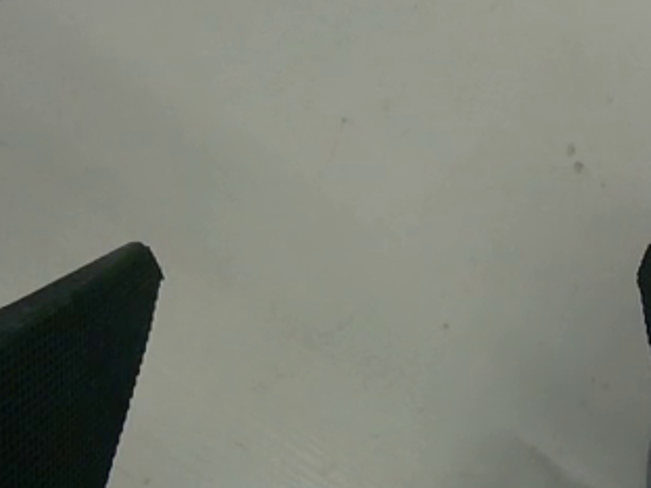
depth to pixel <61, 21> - 17 inches
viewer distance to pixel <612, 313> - 18 inches
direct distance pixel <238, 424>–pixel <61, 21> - 9 inches
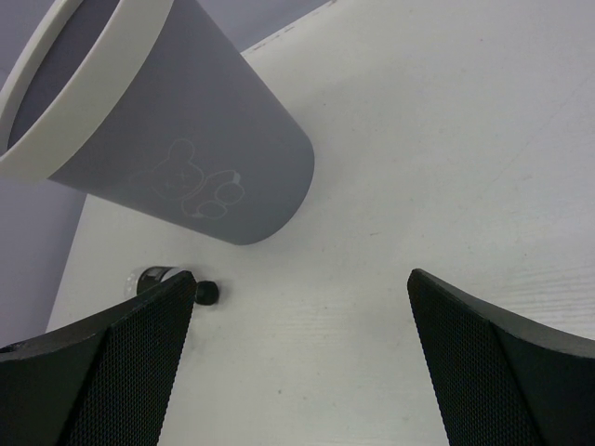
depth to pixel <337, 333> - 15 inches
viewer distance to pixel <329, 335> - 15 inches
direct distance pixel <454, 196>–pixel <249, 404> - 12 inches
